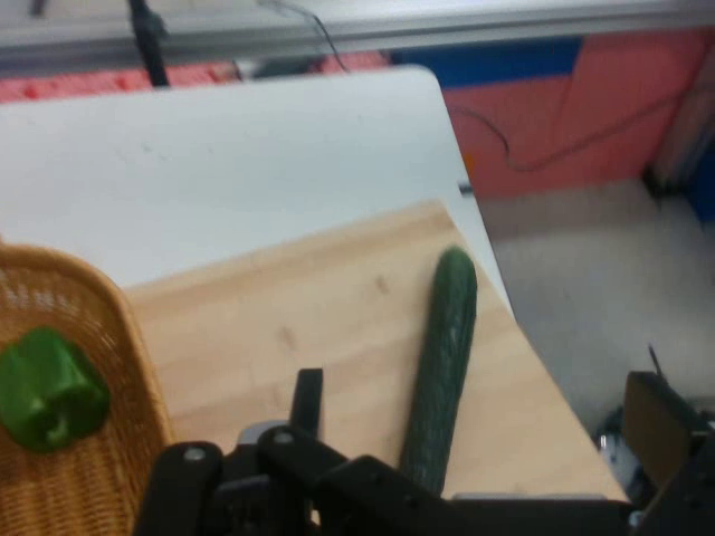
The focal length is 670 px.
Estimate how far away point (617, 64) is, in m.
1.151
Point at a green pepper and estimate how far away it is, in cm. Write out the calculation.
Location: (48, 391)
Edges: (12, 344), (79, 439)
Size in the image = √((79 − 12)² + (439 − 344)²) = 116 px
Actual size ≈ 8.5 cm
Depth = focal length × actual size / size in the image = 670 × 8.5 / 116 = 49.1 cm
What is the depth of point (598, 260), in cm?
128.9
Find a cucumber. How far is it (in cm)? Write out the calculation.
Location: (444, 357)
Edges: (417, 365), (466, 373)
Size in the image = √((466 − 417)² + (373 − 365)²) = 50 px
Actual size ≈ 3.8 cm
Depth = focal length × actual size / size in the image = 670 × 3.8 / 50 = 50.9 cm
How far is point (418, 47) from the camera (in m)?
0.924
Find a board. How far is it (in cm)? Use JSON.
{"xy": [325, 324], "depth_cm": 57.8}
